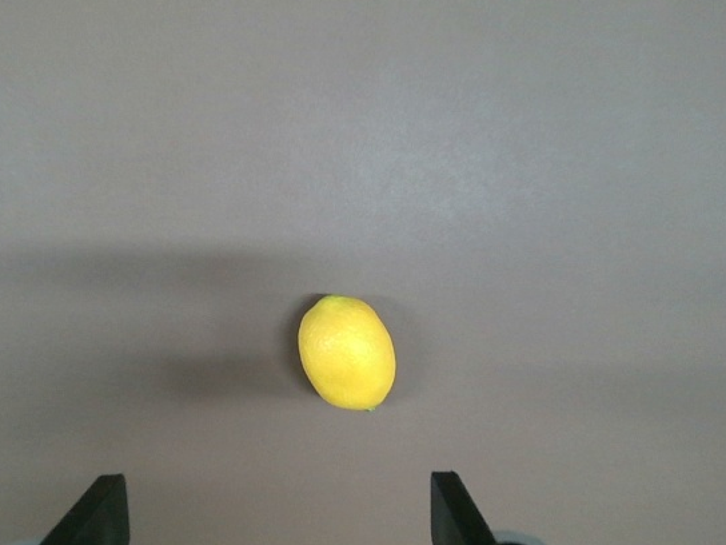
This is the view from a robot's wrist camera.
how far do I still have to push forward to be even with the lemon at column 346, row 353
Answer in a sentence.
Depth-wise, along the approach, the lemon at column 346, row 353 lies in front of the fingers by 17.2 centimeters.
